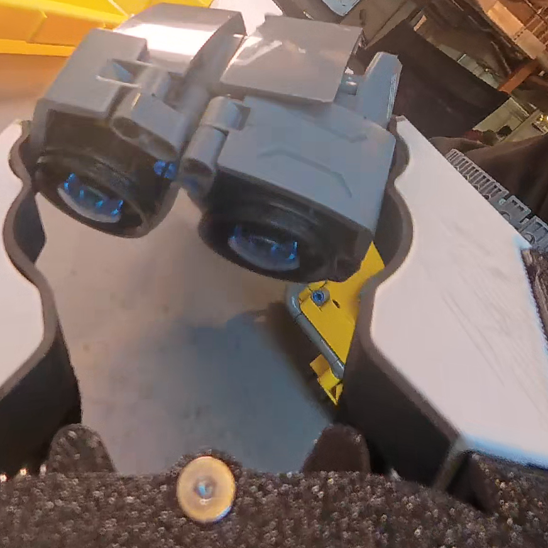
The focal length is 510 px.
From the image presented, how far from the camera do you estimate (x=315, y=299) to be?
273 mm

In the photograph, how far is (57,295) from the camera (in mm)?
214

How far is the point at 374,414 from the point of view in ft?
0.27

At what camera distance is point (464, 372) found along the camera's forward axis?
7.6 centimetres

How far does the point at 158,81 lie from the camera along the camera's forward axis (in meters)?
0.10

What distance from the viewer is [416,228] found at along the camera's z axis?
9.8 centimetres

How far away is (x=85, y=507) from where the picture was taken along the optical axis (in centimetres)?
5.5
